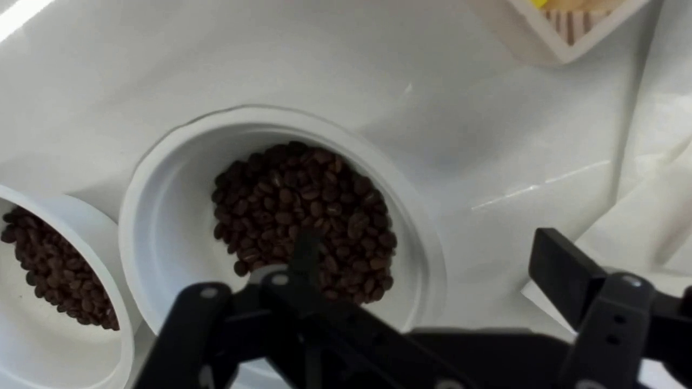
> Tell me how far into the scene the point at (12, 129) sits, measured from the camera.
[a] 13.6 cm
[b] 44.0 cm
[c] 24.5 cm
c
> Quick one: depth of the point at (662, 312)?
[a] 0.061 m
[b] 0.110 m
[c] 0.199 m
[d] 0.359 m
b
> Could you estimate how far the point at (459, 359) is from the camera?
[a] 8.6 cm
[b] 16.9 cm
a
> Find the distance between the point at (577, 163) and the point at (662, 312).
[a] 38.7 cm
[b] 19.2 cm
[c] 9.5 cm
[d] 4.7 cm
c
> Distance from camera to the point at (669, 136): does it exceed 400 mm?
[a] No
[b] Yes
a
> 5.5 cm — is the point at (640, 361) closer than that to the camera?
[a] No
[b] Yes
a
